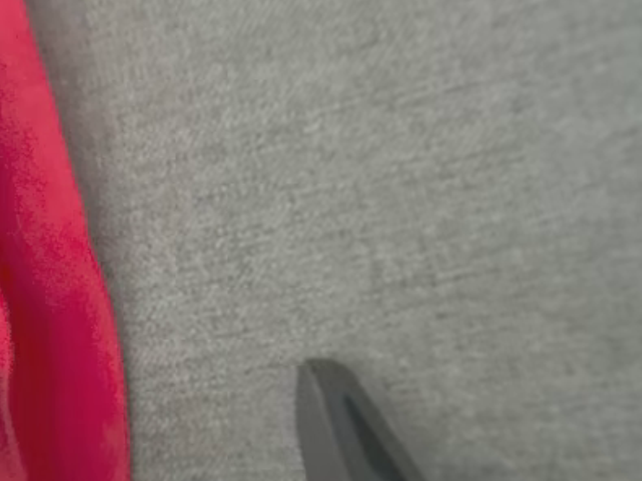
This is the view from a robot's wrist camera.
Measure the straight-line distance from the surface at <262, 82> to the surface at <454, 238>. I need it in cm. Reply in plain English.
The distance is about 3.7 centimeters.
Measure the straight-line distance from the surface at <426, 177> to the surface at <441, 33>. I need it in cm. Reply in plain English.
The distance is about 2.1 centimeters.
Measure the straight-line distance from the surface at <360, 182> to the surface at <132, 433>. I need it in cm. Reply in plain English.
The distance is about 5.3 centimeters.
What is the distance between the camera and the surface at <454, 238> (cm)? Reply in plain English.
Looks like 12.1 centimeters.
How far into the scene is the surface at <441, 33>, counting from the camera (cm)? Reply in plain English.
Estimated at 12.1 centimeters.
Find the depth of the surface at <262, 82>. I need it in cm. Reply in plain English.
12.6 centimeters, roughly.
